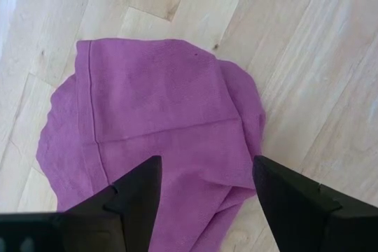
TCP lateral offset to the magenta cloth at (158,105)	Left: 32mm
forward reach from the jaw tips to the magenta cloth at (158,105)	62mm
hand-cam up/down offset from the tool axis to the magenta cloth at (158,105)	Up: 15mm
